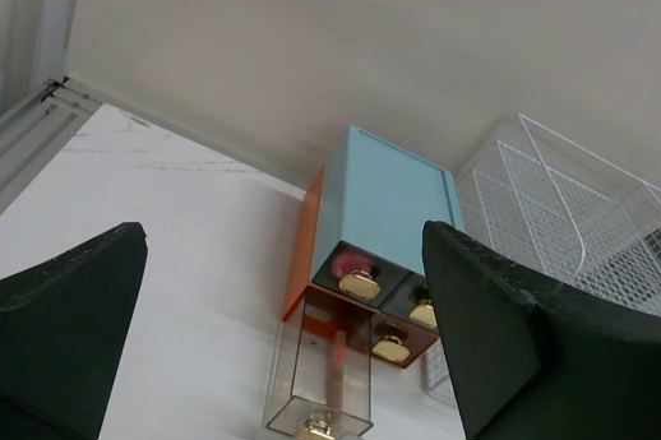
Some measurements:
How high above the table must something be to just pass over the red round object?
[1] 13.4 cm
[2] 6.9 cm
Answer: 1
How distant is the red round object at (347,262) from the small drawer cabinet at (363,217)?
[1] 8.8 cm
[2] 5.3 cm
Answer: 2
